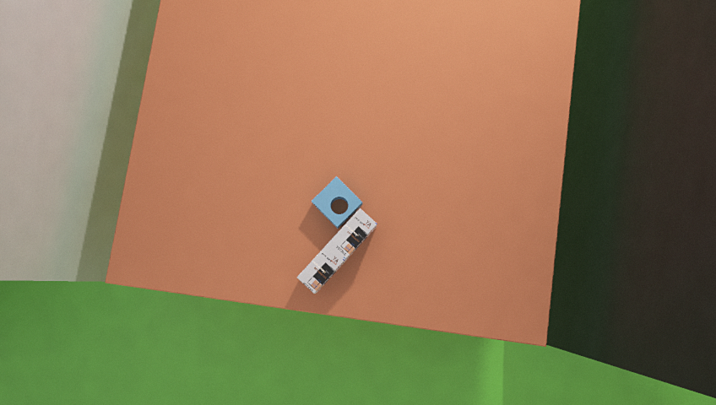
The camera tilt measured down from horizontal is 82 deg.
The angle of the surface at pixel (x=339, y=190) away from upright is 90 deg.
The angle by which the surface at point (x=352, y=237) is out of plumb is 90 deg.
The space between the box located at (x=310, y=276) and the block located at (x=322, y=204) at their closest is 0.007 metres.
